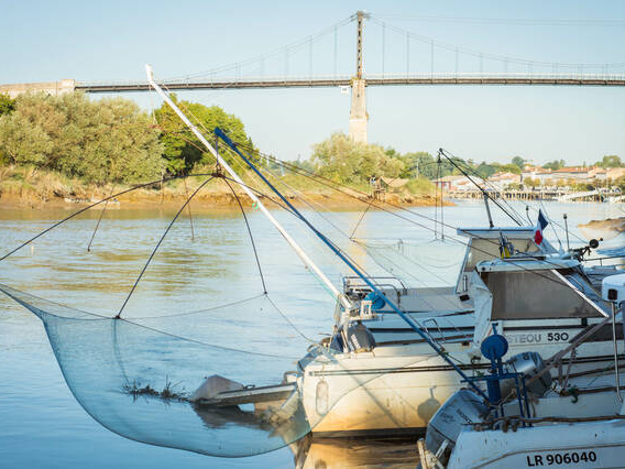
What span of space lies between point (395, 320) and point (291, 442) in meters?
3.08

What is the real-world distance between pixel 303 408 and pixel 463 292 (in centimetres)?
495

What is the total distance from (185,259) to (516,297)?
2280 centimetres

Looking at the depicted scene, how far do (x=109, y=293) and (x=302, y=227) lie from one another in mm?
16537

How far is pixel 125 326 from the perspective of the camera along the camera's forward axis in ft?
32.1

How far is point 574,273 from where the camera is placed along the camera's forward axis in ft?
29.1

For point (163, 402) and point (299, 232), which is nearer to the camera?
point (163, 402)

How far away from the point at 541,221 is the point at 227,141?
25.1ft

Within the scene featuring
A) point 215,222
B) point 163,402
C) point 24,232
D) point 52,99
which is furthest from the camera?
point 52,99

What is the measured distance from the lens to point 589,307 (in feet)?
28.7

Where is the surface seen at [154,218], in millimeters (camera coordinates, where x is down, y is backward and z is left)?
(-1091, -54755, 10802)

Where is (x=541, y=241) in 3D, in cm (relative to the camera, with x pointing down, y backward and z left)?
(12, -1308, -377)

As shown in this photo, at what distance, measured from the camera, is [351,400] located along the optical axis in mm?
9020

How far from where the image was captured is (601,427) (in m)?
6.27

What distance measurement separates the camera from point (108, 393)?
8.66m

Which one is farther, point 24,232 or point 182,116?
point 24,232

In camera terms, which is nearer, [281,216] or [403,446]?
[403,446]

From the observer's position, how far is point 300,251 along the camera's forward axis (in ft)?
38.4

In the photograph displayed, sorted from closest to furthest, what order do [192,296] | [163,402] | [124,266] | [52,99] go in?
[163,402] → [192,296] → [124,266] → [52,99]

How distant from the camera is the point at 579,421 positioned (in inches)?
250

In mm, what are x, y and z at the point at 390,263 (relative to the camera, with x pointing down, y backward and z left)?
(614, -16814, -1635)

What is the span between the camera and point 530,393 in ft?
24.2

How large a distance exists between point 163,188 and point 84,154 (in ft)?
74.9
